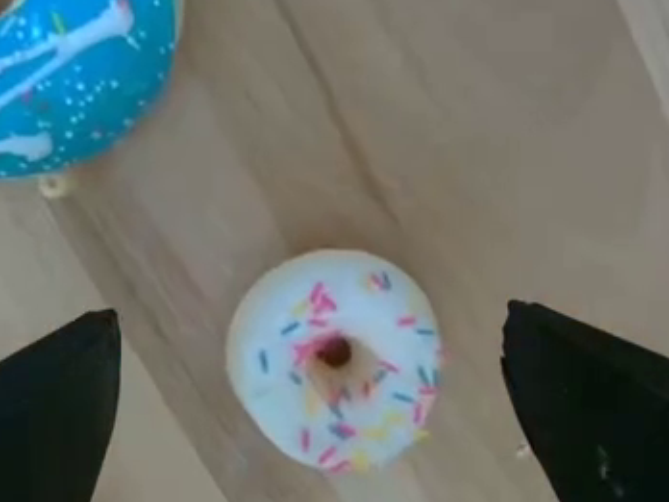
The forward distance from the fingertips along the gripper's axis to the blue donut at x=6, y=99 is 2.1 centimetres.
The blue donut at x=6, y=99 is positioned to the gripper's left.
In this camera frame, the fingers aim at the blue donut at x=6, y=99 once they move up.
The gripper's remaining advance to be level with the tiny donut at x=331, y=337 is 3.0 centimetres.
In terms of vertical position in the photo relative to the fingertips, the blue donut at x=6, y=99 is further up.
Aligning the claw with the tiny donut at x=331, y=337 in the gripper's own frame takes 0.9 centimetres to the right and 2.2 centimetres down.
